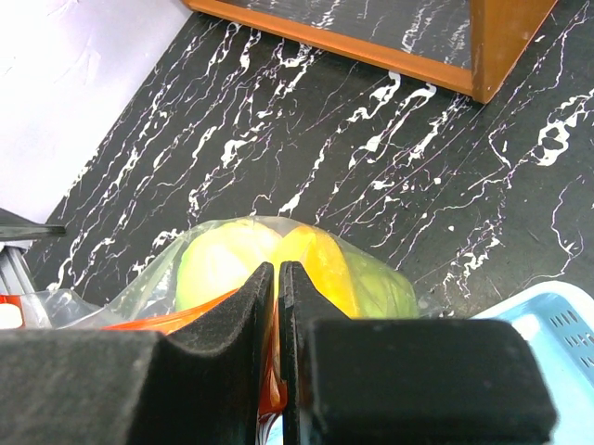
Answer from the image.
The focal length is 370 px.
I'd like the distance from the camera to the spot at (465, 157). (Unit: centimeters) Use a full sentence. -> The spot at (465, 157) lies at roughly 34.1 cm from the camera.
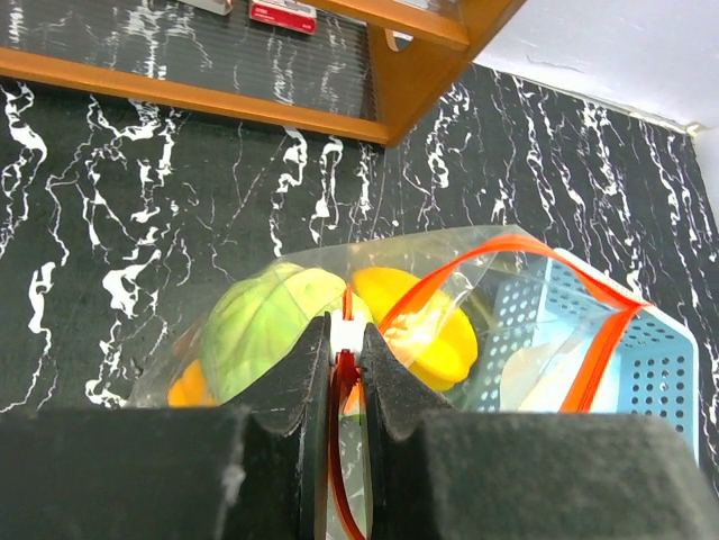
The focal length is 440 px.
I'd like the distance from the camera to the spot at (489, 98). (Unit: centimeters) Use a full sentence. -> The spot at (489, 98) lies at roughly 57.6 cm from the camera.
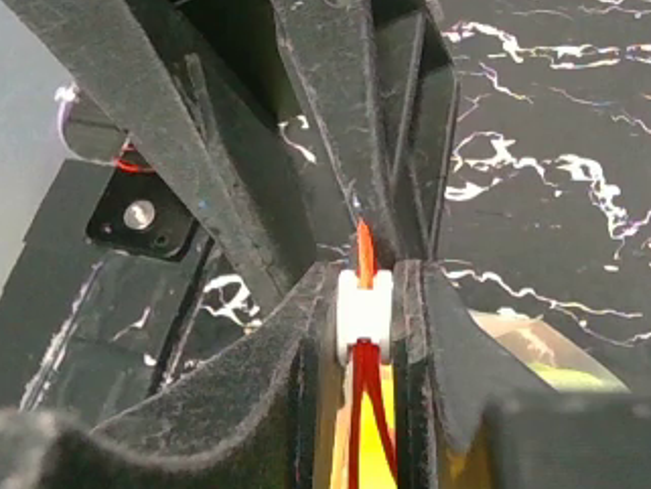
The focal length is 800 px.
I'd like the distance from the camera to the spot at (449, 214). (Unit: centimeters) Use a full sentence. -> The spot at (449, 214) lies at roughly 48.1 cm from the camera.
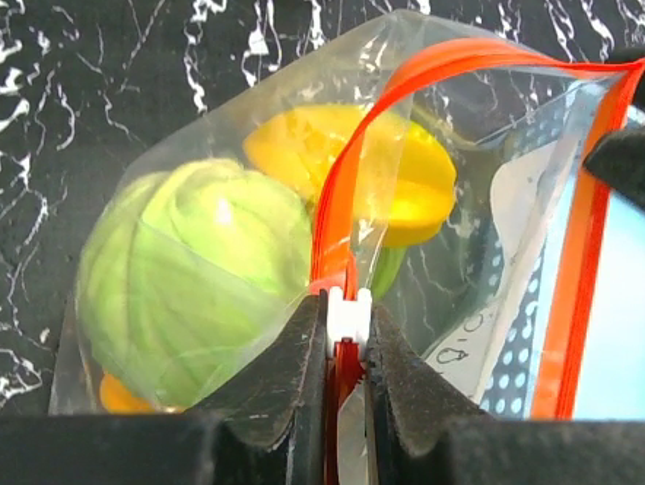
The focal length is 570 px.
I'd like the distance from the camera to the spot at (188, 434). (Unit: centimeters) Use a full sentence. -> The spot at (188, 434) lies at roughly 3.3 cm from the camera.
